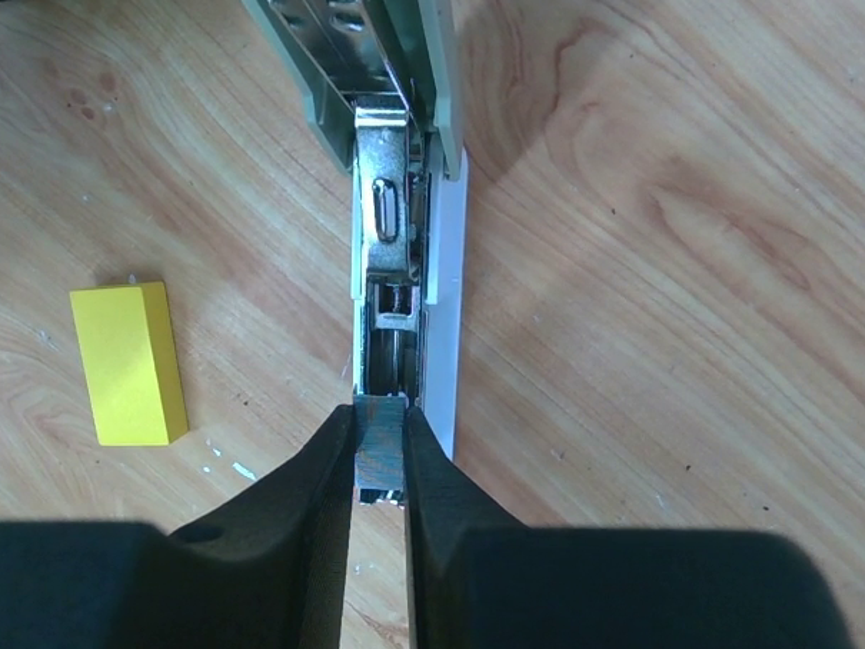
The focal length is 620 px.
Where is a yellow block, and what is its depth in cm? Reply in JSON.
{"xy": [122, 313], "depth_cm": 18.2}
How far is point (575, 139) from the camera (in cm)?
16.0
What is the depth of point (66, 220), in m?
0.191
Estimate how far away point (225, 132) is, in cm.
17.6
